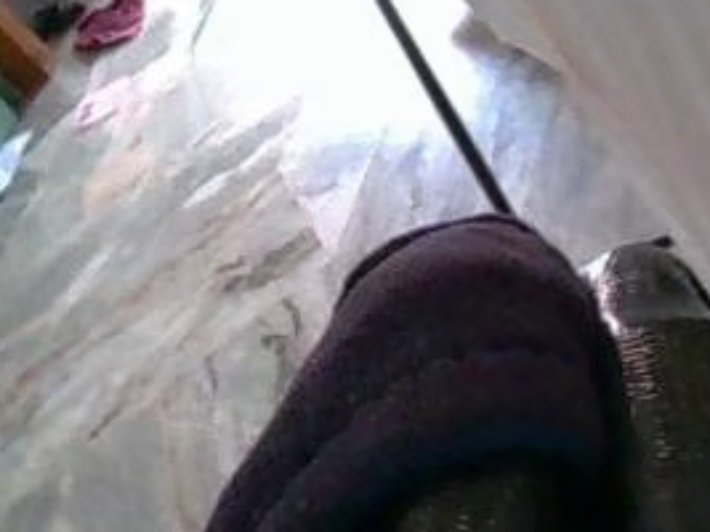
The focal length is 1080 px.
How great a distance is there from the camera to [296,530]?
6.3 centimetres

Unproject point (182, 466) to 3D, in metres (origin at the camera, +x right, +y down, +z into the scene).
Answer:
(-0.226, 0.269, 1.469)

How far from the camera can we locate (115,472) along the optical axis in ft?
5.055

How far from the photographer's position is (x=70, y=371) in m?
1.765

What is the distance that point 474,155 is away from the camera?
3.864 feet

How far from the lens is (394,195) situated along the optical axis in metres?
1.578

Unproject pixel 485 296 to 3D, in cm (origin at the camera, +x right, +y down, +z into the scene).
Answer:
(0.9, 0.2, 7.1)

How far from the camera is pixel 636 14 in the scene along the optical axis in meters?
0.638

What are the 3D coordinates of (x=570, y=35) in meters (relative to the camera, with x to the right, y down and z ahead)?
(0.144, -0.153, 0.701)

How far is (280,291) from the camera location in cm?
158.8

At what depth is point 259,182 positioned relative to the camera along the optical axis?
1.806 meters

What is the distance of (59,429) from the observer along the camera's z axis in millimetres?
1684
